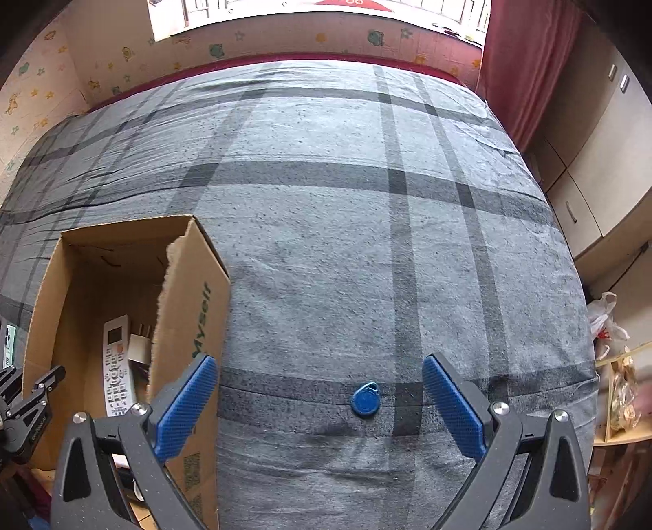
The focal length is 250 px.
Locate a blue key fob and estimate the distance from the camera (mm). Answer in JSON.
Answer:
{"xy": [366, 398], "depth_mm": 215}

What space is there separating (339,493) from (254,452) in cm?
9.0

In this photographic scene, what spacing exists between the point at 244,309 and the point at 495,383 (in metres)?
0.287

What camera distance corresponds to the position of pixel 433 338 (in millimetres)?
239

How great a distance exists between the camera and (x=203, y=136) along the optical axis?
0.388 metres

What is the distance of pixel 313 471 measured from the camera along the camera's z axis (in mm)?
186

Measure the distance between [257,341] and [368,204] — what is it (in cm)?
21.7

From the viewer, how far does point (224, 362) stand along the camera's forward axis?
0.749 feet

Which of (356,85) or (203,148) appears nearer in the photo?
(203,148)

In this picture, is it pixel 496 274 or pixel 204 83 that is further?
pixel 204 83

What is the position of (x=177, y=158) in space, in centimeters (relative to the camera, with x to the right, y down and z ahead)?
(-26.3, -22.8, 36.2)

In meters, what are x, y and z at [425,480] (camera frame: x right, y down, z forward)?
(0.102, 0.194, 0.174)

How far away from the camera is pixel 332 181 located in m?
0.330

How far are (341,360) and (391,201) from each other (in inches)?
8.49

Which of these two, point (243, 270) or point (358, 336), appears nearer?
point (358, 336)

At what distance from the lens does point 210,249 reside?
0.202m

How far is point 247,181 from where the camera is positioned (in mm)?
329

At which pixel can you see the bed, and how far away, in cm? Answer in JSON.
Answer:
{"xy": [326, 228], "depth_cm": 29.5}

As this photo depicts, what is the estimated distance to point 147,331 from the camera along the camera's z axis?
0.237 metres
